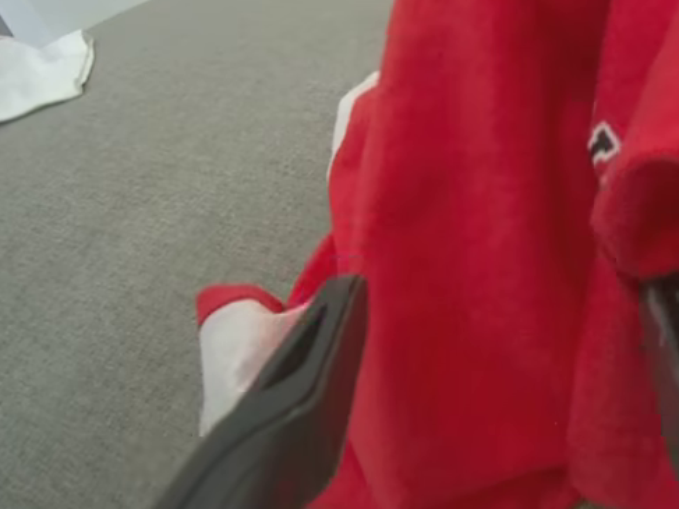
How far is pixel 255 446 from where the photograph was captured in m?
0.08

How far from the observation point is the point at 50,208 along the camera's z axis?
0.31 meters

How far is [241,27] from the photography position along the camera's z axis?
1.283ft

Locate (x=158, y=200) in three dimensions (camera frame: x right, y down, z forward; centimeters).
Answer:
(-6.6, -2.1, 28.6)

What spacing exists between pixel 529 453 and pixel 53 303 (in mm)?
191

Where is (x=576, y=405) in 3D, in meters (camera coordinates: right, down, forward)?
(0.042, 0.028, 0.120)

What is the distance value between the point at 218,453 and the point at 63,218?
0.24 metres

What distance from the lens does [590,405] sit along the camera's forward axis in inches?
4.63

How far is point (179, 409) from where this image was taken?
0.687ft

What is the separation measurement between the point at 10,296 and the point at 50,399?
0.06 meters

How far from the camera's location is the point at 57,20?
3.550 ft

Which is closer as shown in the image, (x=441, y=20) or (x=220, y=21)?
(x=441, y=20)

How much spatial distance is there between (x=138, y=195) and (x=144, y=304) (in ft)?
0.21

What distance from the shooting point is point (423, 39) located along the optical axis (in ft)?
0.35

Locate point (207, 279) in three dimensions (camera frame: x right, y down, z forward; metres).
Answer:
(-0.041, 0.008, 0.241)

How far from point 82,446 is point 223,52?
0.723ft

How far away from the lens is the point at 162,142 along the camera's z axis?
0.32 m

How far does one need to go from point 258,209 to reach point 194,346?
0.184 ft

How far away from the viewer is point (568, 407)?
0.406 ft
